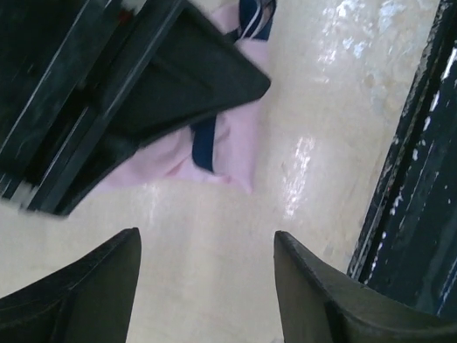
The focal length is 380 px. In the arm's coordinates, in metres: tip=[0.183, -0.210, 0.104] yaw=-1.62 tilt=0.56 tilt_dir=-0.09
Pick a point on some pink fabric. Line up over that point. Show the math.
Pink fabric: pixel (162, 160)
Going straight down, the gripper lands at: (208, 176)
Gap right in the picture ~ -0.028 m
Gap up in the picture ~ 0.008 m
Picture right, in the arm's axes = (cos(yaw), sin(yaw)) = (cos(-1.62), sin(-1.62)) = (-0.049, -0.999)
Picture up, in the arm's axes = (-sin(yaw), cos(yaw)) = (0.999, -0.049)
Move = gap right * picture right + gap up * picture up = -0.028 * (-0.049, -0.999) + 0.008 * (0.999, -0.049) = (0.009, 0.028) m
New position = tip + move = (0.183, -0.210) + (0.009, 0.028) = (0.192, -0.182) m
Distance to move = sqrt(0.009**2 + 0.028**2) = 0.029 m
Lined up to begin with (within 0.02 m)? 0.029 >= 0.02, so no
